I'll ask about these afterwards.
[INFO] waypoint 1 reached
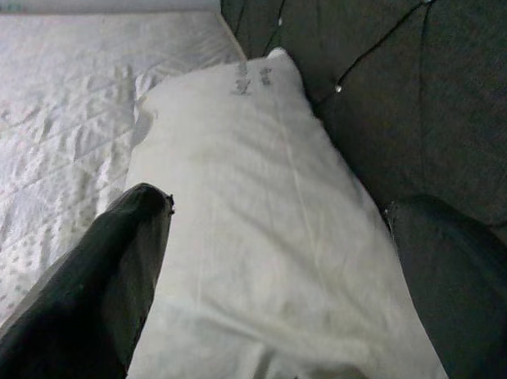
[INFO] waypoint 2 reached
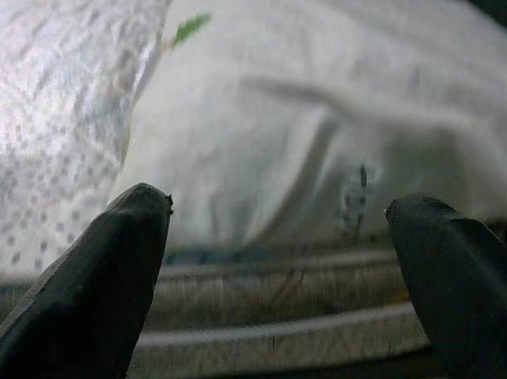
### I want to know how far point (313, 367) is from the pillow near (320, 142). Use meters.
Roughly 0.337 meters

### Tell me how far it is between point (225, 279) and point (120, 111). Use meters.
Roughly 0.291 meters

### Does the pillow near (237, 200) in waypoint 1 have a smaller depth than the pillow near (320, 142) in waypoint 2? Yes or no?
No

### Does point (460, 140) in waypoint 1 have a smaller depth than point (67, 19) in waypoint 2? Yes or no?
Yes

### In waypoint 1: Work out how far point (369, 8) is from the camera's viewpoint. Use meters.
Roughly 0.406 meters

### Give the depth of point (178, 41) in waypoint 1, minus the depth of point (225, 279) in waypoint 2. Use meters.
0.779 meters

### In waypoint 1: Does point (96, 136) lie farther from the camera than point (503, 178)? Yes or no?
Yes

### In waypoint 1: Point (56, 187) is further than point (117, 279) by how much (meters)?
Roughly 0.521 meters

